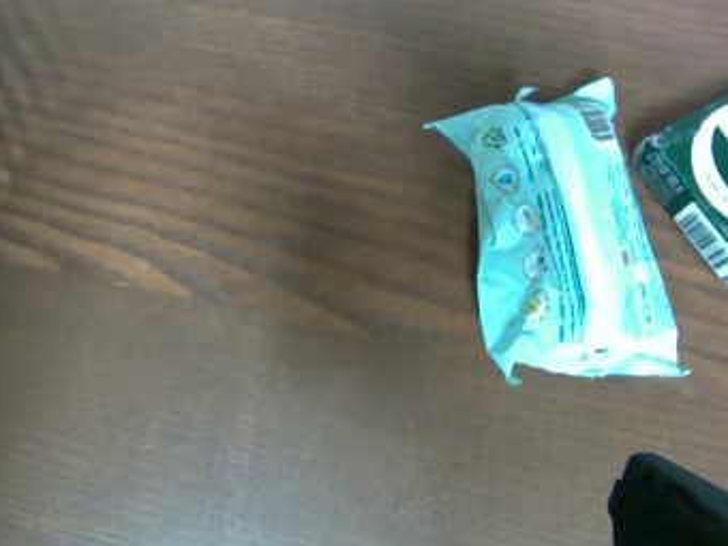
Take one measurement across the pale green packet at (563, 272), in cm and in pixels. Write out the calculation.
Actual span ≈ 11.1 cm
Opposite edges: (517, 94), (591, 376)
Apparent span = √((591 − 517)² + (376 − 94)²) = 292 px
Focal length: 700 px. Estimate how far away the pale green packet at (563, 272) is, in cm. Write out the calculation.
Depth = focal length × actual span / apparent span = 700 × 11.1 / 292 = 26.6 cm
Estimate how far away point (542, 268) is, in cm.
25.6
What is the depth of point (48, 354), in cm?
29.8
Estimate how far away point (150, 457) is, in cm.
28.2
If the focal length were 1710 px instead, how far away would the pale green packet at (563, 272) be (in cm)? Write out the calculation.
Depth = focal length × actual span / apparent span = 1710 × 11.1 / 292 = 65.0 cm
